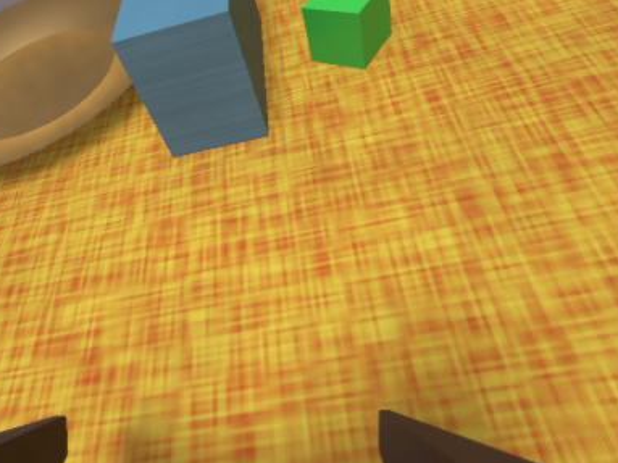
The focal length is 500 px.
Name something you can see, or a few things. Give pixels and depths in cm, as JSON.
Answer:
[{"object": "cube", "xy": [349, 20], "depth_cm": 22.0}, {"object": "block", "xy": [194, 45], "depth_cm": 18.4}, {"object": "plate", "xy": [8, 84], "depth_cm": 29.0}]

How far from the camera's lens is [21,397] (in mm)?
165

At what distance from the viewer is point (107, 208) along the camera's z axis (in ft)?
0.701

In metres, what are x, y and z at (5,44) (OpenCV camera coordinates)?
(-0.200, -0.123, 0.316)

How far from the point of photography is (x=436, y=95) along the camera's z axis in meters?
0.217

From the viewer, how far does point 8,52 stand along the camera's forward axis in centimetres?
31.4

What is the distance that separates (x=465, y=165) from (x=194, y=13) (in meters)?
0.113

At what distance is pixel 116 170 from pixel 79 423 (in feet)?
0.385

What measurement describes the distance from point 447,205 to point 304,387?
81 mm

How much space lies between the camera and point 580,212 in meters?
0.171

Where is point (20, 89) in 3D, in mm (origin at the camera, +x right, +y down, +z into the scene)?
(-170, -84, 284)

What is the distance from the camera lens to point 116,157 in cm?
23.4

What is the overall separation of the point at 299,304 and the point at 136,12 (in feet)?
0.419

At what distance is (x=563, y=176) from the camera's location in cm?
18.1

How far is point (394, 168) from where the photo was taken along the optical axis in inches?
7.76
